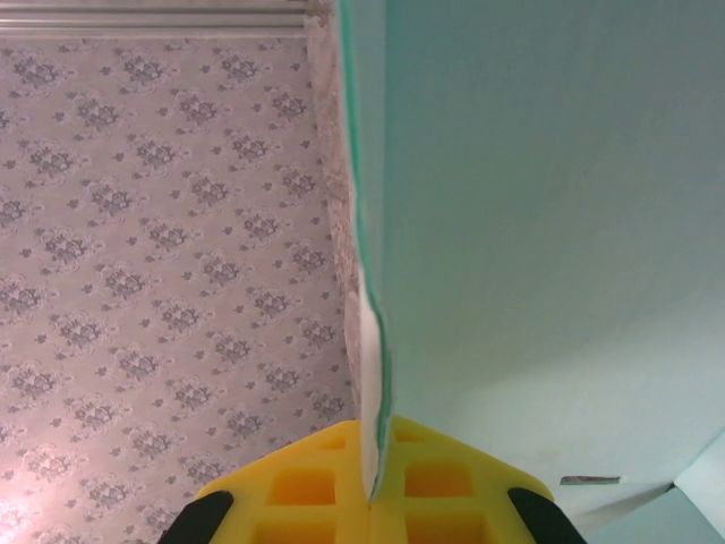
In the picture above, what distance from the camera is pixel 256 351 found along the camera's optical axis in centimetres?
65.9

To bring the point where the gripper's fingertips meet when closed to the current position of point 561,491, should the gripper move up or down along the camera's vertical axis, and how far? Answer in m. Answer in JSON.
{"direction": "down", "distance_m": 0.040}

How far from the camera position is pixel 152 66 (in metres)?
0.609

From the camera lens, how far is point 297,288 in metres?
0.671

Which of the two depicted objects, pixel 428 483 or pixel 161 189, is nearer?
pixel 428 483

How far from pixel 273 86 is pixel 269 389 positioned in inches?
17.76

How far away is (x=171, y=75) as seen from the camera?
2.022 feet

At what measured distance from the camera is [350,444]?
0.078m

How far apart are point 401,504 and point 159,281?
635mm

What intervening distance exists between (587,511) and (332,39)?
472mm

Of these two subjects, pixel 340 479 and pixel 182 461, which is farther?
pixel 182 461

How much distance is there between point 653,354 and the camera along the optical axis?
0.390 ft

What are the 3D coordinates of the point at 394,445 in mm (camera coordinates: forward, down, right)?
(77, 30, 5)

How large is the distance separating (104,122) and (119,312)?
0.260 metres

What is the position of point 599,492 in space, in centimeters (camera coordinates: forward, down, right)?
(15.2, 7.6, 8.2)

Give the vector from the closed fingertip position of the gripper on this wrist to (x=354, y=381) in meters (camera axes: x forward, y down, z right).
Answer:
(0.576, 0.129, -0.016)

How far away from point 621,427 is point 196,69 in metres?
0.673

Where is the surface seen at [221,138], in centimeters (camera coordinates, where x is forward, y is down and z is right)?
(63.6, -19.3, -20.6)

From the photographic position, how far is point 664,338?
0.116 meters

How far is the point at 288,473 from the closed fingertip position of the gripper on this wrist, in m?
0.026

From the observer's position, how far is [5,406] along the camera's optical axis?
0.580m

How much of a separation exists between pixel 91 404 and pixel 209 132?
1.359 feet

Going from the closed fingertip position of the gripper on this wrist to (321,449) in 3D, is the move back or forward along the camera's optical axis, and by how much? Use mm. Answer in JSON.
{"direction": "back", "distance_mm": 17}

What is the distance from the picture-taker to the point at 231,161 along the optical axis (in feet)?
2.103

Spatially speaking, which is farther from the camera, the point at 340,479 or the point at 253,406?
the point at 253,406
